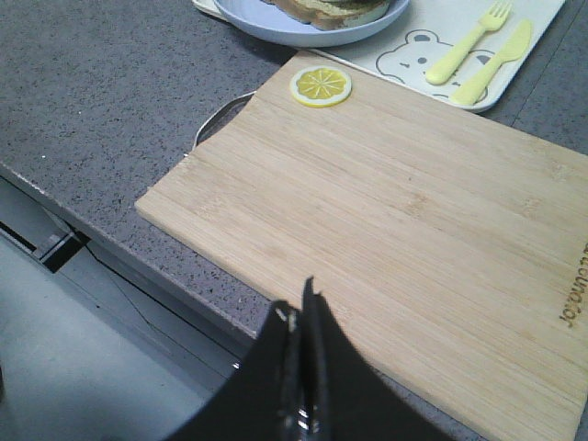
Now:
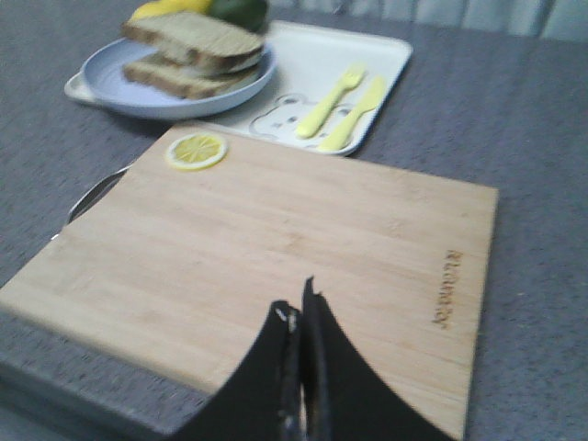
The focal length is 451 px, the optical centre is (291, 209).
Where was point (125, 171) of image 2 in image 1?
[249, 97]
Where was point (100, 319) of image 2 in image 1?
[227, 246]
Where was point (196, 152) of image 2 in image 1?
[320, 87]
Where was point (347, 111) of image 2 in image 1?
[486, 59]
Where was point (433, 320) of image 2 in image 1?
[560, 316]
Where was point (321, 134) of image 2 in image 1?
[453, 83]
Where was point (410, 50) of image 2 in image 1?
out of view
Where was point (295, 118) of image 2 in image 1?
[425, 60]
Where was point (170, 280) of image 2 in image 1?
[292, 220]
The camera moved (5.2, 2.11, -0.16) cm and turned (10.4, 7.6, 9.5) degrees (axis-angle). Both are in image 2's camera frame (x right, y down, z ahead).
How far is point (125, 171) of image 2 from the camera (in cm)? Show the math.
Same point in image 1: (249, 97)
Lens distortion: small
Without the rotation = (249, 97) rotated by (-10.4, -7.6, -9.5) degrees = (178, 193)
Shift in x = 178 − 125 = 53 px
Pixels from centre = 178 − 291 = -113 px
Depth = (focal length × move right − pixels from centre × move ahead) ÷ shift = (451 × 5.2 − (-113) × (-0.16)) ÷ 53 = (2345.2 − 18.08) ÷ 53 = 2327.12 ÷ 53 = 43.9 cm
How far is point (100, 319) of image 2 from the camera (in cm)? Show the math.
Same point in image 1: (227, 246)
Lens distortion: small
Without the rotation = (227, 246) rotated by (-10.4, -7.6, -9.5) degrees = (176, 349)
Shift in x = 176 − 100 = 76 px
Pixels from centre = 176 − 291 = -115 px
Depth = (focal length × move right − pixels from centre × move ahead) ÷ shift = (451 × 5.2 − (-115) × (-0.16)) ÷ 76 = (2345.2 − 18.4) ÷ 76 = 2326.8 ÷ 76 = 30.6 cm
